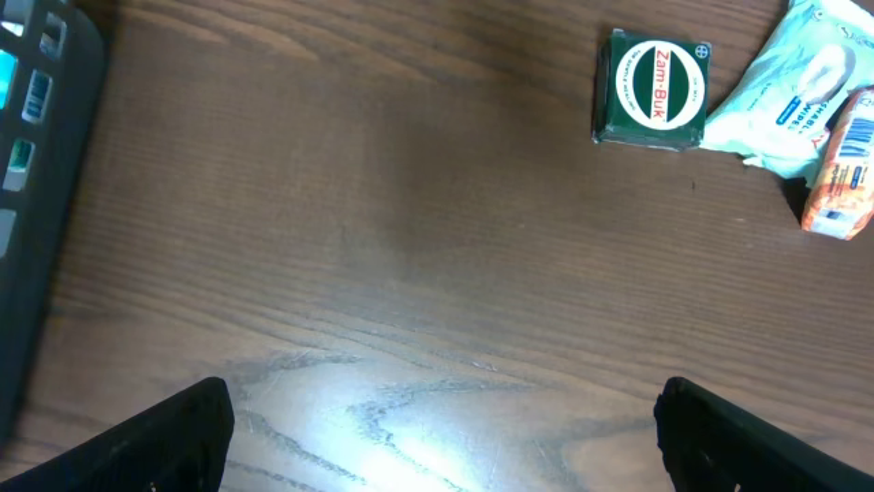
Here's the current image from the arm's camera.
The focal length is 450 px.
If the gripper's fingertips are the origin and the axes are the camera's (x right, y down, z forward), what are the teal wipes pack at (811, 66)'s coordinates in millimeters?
(223, -141, 167)
